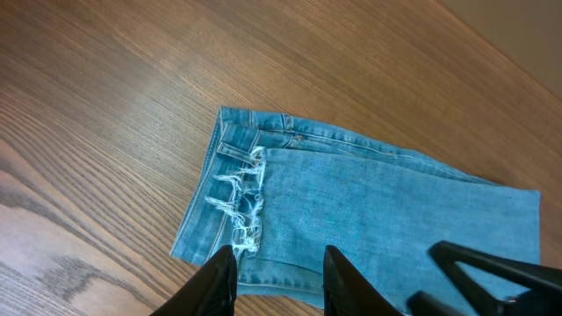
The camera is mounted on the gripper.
How far is the fingertip position from the jeans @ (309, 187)? Use mm. Answer in JSON.
Answer: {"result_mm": 242}
